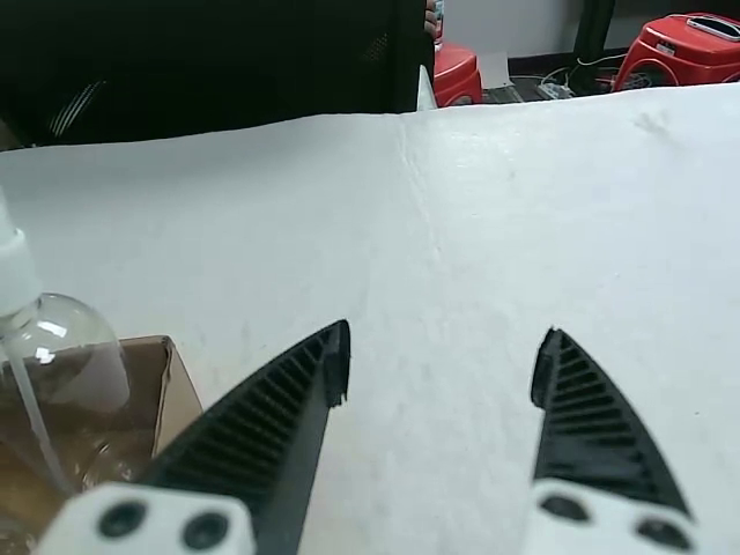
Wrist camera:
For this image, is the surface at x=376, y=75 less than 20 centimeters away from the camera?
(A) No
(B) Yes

(A) No

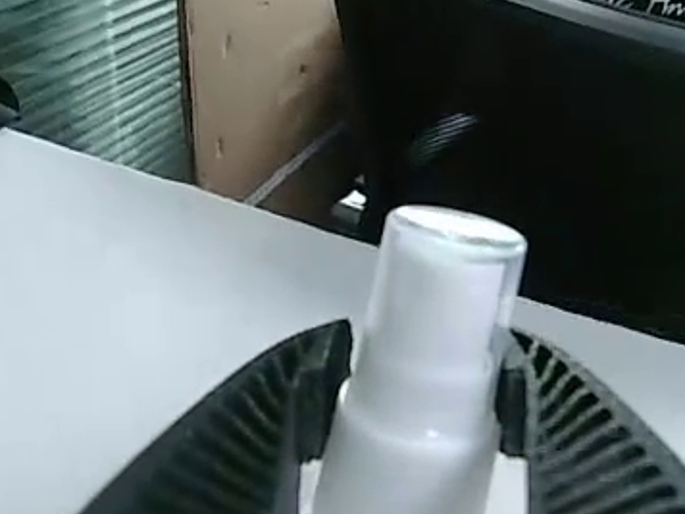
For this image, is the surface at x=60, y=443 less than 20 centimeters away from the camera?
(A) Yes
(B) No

(B) No

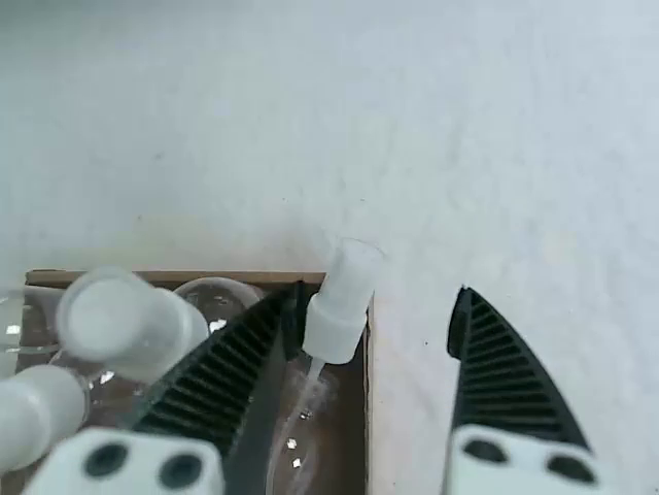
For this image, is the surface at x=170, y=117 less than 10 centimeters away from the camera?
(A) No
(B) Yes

(A) No

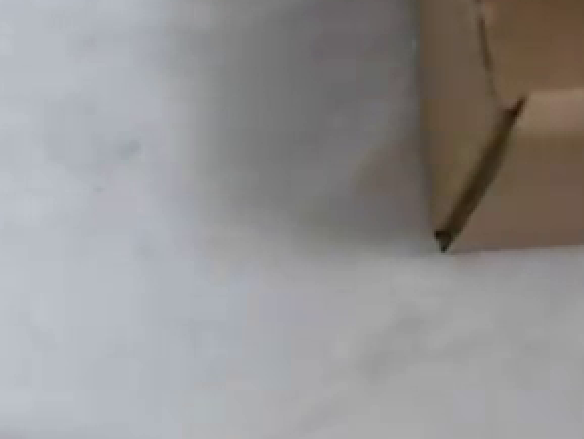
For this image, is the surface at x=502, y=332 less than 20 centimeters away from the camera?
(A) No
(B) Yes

(B) Yes

